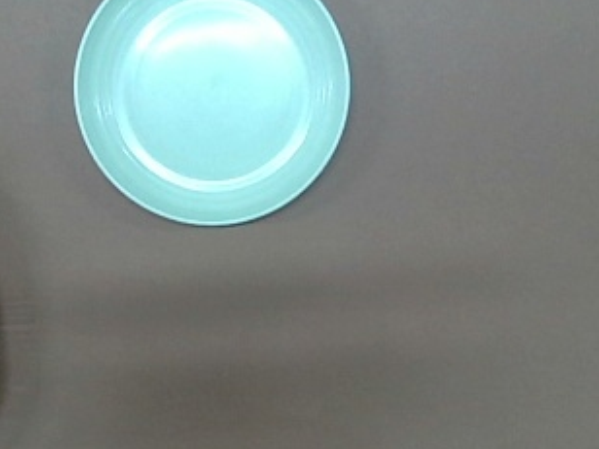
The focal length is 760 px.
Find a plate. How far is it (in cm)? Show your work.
Location: (211, 70)
Endpoints: (74, 86), (349, 86)
Size in pixels = 349 - 74 = 275 px
True size ≈ 19.7 cm
Depth = focal length × true size / size in pixels = 760 × 19.7 / 275 = 54.4 cm
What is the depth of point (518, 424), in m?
0.58
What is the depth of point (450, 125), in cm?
56.1
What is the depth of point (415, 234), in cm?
57.0
